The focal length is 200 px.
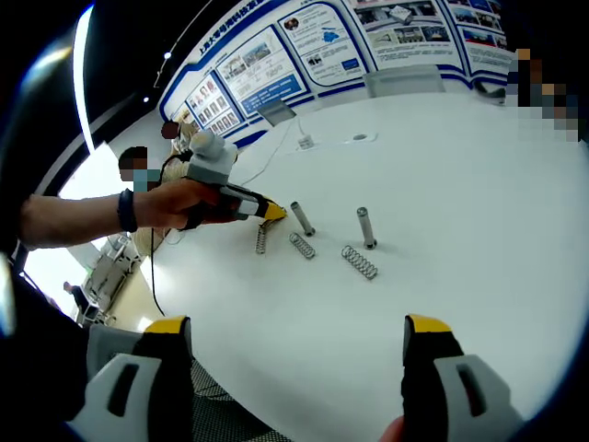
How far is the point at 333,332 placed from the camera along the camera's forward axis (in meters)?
0.17

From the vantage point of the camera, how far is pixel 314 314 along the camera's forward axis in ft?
0.64

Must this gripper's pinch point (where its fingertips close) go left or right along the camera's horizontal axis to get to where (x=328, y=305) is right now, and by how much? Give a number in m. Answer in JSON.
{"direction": "right", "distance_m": 0.028}

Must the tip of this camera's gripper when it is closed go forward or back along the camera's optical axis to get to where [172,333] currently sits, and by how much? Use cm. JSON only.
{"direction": "back", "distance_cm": 5.6}

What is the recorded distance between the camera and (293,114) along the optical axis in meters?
1.98

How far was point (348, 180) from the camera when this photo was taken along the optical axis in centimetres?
34.4

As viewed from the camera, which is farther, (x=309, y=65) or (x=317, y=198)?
(x=309, y=65)

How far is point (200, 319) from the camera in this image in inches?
10.04

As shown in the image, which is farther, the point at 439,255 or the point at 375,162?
the point at 375,162

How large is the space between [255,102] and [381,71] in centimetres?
215.2

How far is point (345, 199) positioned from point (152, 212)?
0.29m

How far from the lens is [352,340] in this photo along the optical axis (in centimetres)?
15.7

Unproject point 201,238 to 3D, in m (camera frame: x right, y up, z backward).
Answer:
(-0.250, -0.025, -0.454)

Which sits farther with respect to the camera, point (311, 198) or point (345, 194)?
point (311, 198)

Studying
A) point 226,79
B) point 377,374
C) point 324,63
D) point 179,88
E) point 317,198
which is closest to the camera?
point 377,374

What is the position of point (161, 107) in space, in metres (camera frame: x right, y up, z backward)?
(-3.168, 2.803, -2.970)

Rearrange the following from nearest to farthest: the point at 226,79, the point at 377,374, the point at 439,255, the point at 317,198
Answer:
the point at 377,374 < the point at 439,255 < the point at 317,198 < the point at 226,79

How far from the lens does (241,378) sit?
0.17m

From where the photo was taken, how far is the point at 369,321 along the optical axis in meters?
0.16

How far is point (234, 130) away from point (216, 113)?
1.518ft

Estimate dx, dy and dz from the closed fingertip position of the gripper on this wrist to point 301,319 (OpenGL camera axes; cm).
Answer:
(-0.1, -3.9, -7.1)

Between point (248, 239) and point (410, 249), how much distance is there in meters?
0.27

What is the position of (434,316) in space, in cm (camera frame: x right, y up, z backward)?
(12.7, -8.2, -13.3)

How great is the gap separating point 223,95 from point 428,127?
3.07m

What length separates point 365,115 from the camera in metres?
0.60

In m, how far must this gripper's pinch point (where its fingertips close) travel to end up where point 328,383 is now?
0.08

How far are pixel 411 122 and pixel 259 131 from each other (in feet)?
8.99
